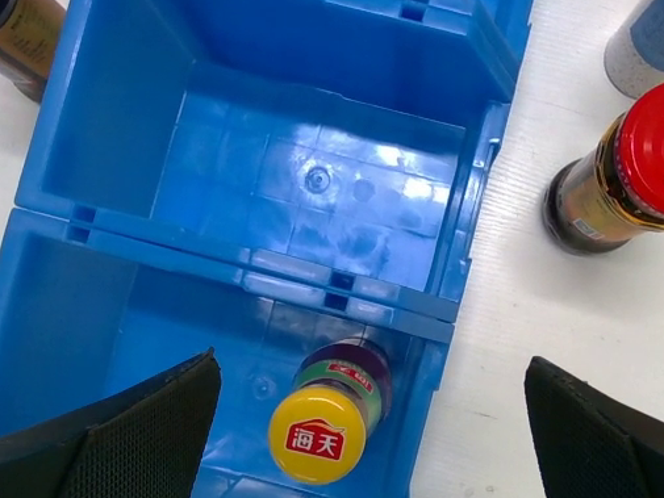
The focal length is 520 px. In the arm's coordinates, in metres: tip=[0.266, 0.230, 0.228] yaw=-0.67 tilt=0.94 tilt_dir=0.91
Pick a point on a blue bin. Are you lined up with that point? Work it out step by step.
Blue bin: pixel (305, 135)
Where the gripper would land if lowered vertically: (387, 352)
Gap right in the picture ≈ -0.061 m
Gap up in the picture ≈ 0.152 m
Picture right, in the arm's axes = (cos(yaw), sin(yaw)) = (cos(-0.67), sin(-0.67)) = (0.784, -0.621)
Picture up, in the arm's axes = (-sin(yaw), cos(yaw)) = (0.621, 0.784)
Move = gap right * picture right + gap up * picture up = -0.061 * (0.784, -0.621) + 0.152 * (0.621, 0.784) = (0.047, 0.157) m
Target = tip + move = (0.266, 0.230) + (0.047, 0.157) = (0.313, 0.387) m
Distance to move = sqrt(0.047^2 + 0.157^2) = 0.164 m
Lined up (within 0.02 m)? 0.164 >= 0.02, so no
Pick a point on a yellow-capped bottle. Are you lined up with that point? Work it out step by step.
Yellow-capped bottle: pixel (322, 425)
Where the gripper would land if lowered vertically: (387, 352)
Gap right in the picture ≈ -0.017 m
Gap up in the picture ≈ -0.021 m
Picture right, in the arm's axes = (cos(yaw), sin(yaw)) = (cos(-0.67), sin(-0.67)) = (0.784, -0.621)
Picture up, in the arm's axes = (-sin(yaw), cos(yaw)) = (0.621, 0.784)
Move = gap right * picture right + gap up * picture up = -0.017 * (0.784, -0.621) + (-0.021) * (0.621, 0.784) = (-0.026, -0.006) m
Target = tip + move = (0.266, 0.230) + (-0.026, -0.006) = (0.240, 0.224) m
Distance to move = sqrt((-0.026)^2 + (-0.006)^2) = 0.027 m
Lined up (within 0.02 m)? 0.027 >= 0.02, so no
